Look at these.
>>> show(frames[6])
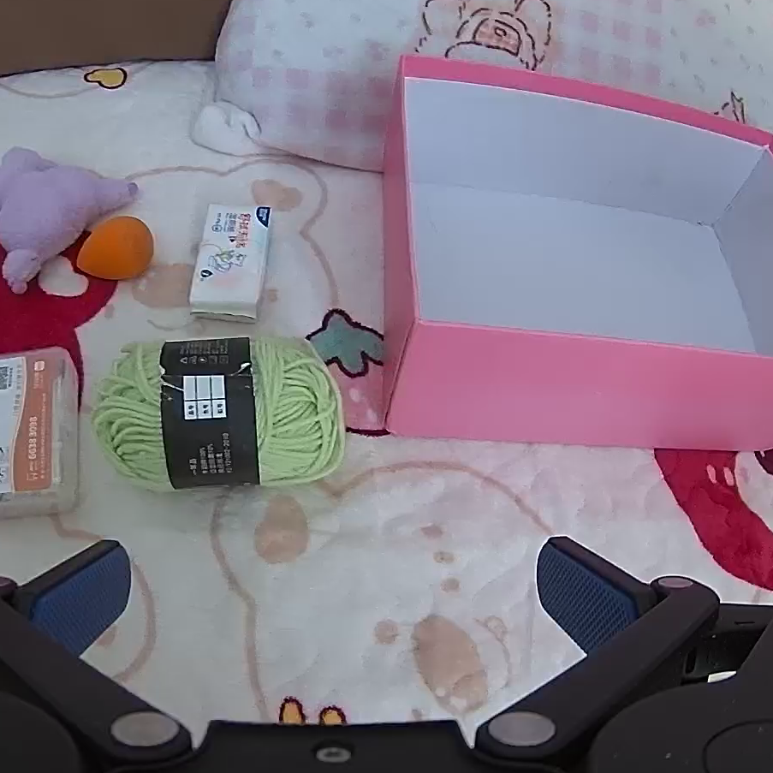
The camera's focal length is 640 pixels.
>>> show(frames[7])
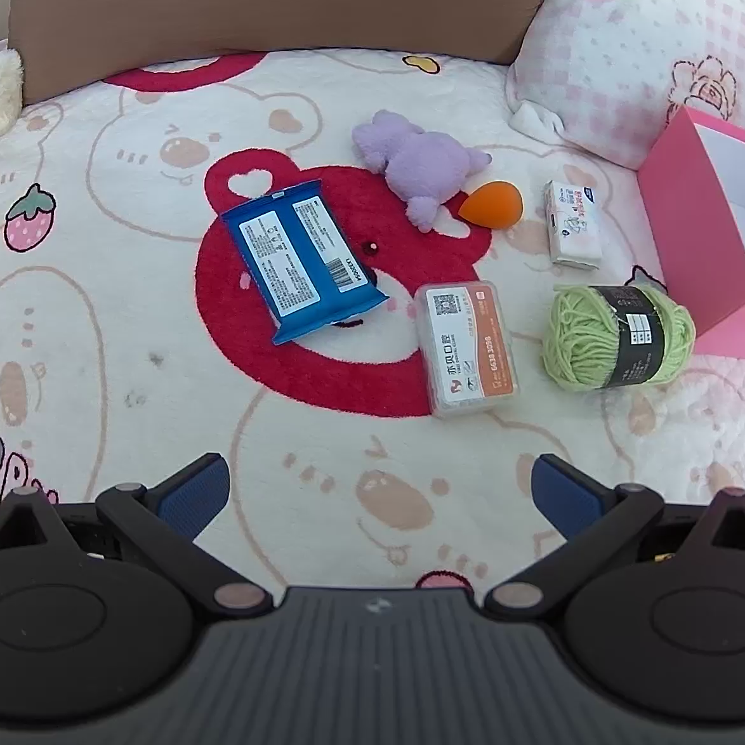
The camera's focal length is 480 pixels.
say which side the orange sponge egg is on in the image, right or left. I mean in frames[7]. right
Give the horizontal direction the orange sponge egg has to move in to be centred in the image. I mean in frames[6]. right
